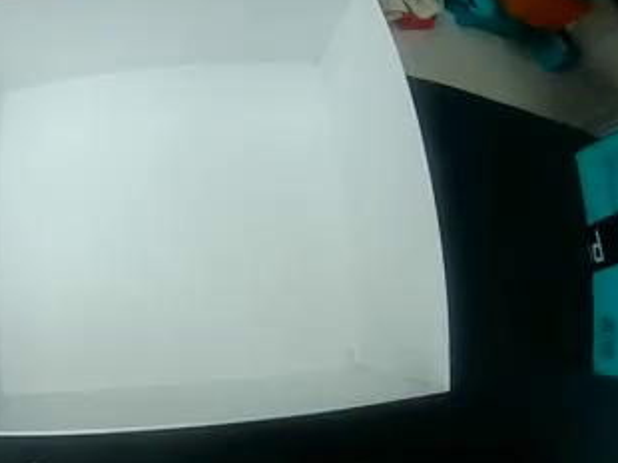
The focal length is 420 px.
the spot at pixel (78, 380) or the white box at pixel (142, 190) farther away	white box at pixel (142, 190)
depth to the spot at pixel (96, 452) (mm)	277
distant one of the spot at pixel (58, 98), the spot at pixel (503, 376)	spot at pixel (503, 376)
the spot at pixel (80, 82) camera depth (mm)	341
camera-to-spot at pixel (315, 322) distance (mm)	349
